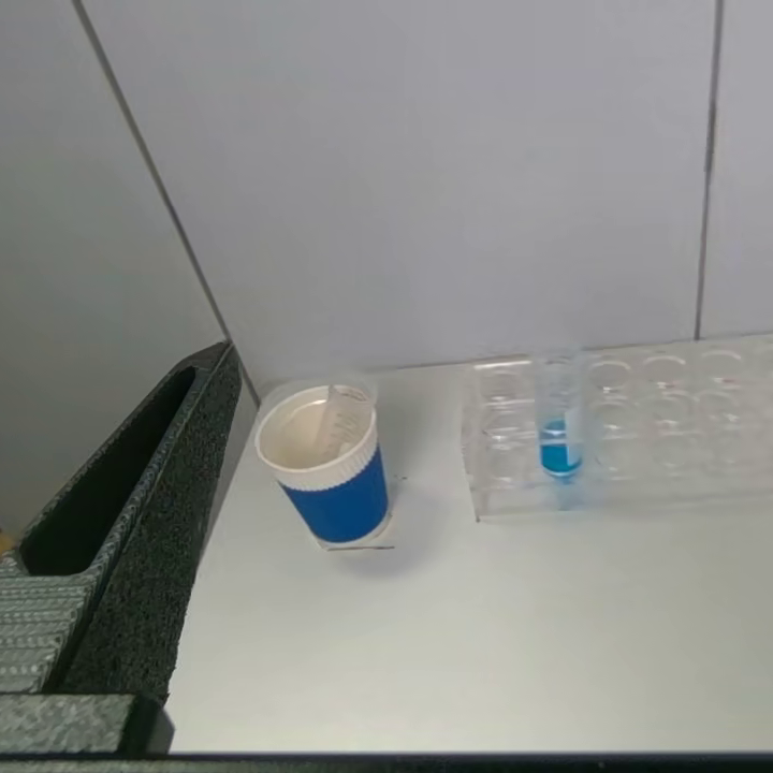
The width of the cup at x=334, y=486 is 69 millimeters.
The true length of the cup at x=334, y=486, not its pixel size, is 113 millimeters.
